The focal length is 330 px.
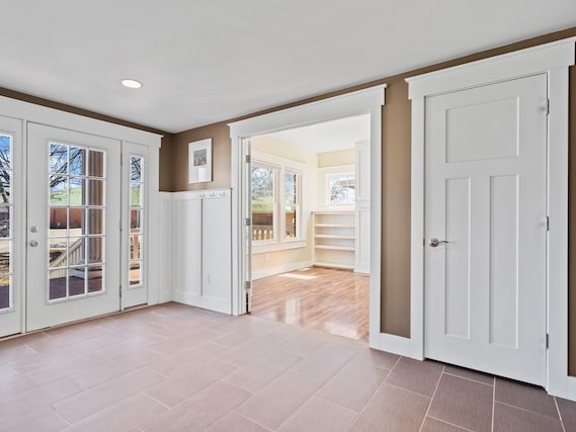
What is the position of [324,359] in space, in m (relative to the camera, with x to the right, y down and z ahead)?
(0.29, 1.16, 2.69)

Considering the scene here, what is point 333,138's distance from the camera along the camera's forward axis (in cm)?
619

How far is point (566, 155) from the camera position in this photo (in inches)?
86.2

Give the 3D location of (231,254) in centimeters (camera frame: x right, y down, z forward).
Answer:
(-67, 45, 390)

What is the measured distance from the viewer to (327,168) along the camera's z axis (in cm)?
751

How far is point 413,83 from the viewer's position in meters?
2.72

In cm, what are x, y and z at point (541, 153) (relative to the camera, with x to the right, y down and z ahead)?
(168, -42, 228)

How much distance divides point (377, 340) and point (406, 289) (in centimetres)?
52

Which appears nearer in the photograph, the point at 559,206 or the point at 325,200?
the point at 559,206

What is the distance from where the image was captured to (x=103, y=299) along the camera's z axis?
12.3 feet

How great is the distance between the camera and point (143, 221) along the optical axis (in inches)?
164

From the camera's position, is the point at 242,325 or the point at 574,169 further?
the point at 242,325

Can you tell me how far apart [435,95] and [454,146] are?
16.9 inches

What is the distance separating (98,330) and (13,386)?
1127 mm

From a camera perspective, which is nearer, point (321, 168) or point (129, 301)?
point (129, 301)

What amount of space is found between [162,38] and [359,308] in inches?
139

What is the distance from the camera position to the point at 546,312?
2.26 m

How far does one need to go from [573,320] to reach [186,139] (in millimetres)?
4268

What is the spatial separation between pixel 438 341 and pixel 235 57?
8.80 feet

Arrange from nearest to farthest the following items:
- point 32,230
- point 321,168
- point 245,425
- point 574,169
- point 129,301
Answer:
point 245,425 < point 574,169 < point 32,230 < point 129,301 < point 321,168

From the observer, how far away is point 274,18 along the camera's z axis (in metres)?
2.02

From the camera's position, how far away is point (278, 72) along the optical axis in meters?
2.74

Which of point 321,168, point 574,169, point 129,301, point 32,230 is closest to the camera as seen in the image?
point 574,169
